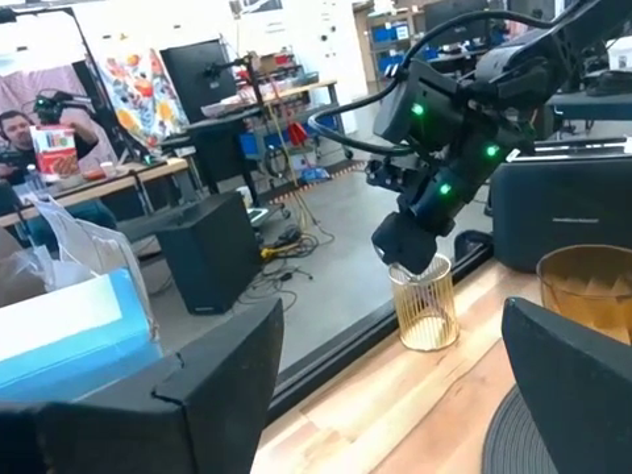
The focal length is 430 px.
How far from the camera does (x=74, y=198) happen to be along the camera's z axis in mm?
2537

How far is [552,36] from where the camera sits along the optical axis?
340 mm

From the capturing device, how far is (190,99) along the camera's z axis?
354.0 cm

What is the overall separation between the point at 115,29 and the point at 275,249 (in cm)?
289.8

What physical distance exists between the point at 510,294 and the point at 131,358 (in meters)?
0.561

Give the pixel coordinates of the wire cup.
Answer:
(424, 302)

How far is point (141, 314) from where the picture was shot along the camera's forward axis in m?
0.173

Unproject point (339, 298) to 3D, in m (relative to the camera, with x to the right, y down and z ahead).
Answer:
(0.137, 0.351, 2.443)

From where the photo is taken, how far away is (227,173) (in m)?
3.784

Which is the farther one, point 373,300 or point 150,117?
point 150,117

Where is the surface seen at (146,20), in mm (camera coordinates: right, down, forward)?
(-1713, -2209, 4515)

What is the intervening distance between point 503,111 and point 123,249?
0.338 meters

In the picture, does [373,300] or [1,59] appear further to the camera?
[1,59]

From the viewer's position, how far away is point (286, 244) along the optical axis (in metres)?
3.291

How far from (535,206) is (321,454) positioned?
42.8 centimetres

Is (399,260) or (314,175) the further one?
(314,175)

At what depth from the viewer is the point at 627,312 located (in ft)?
0.998

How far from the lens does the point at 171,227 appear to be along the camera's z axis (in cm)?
249.3
